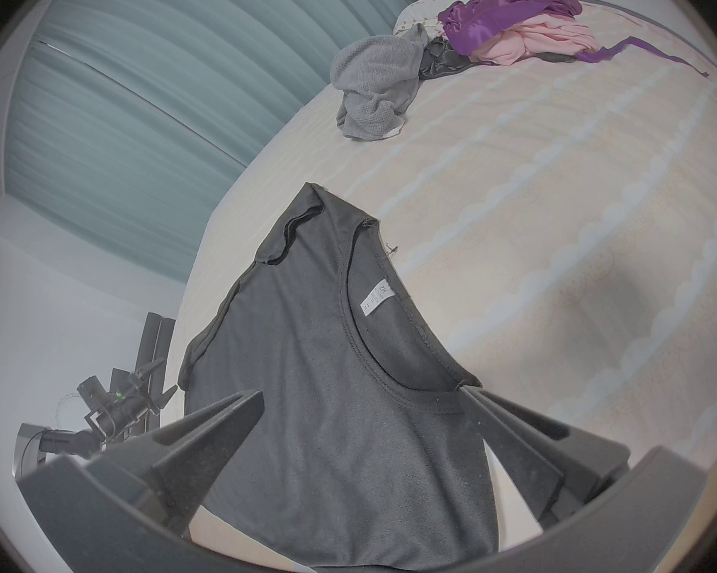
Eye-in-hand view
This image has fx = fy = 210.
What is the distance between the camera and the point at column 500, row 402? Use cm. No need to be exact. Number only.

7

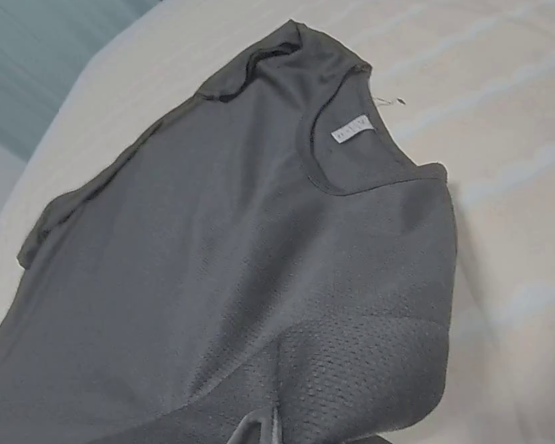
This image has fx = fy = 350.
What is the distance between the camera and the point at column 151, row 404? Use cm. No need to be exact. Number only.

22

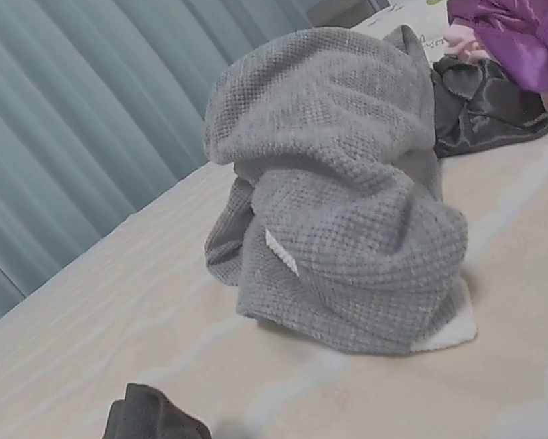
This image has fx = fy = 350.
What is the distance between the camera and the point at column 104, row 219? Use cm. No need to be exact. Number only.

123

